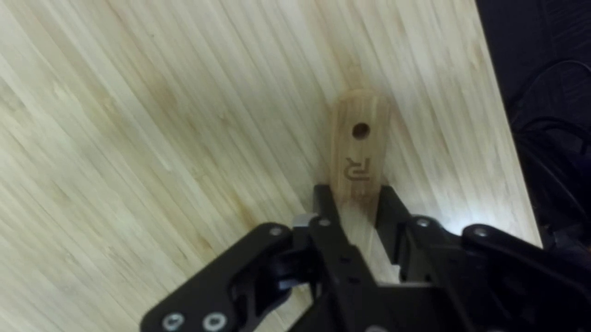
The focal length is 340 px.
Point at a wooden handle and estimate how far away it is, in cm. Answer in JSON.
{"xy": [360, 120], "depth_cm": 14.6}
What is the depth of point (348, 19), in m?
0.136
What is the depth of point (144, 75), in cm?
14.7
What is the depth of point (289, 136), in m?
0.157
